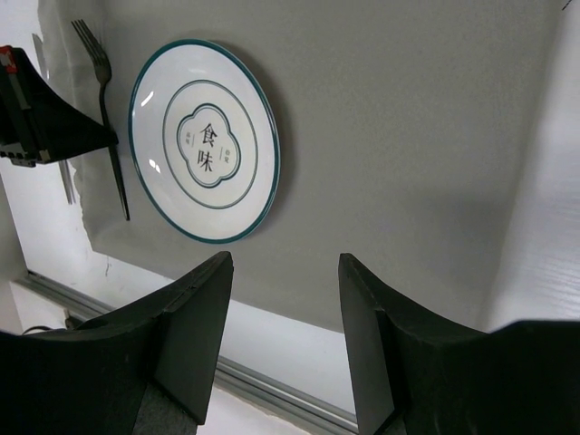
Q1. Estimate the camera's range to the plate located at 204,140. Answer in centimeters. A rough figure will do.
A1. I'd say 33 cm.

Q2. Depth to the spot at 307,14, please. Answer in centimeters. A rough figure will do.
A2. That's 25 cm.

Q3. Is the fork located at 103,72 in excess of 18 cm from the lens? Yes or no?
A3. yes

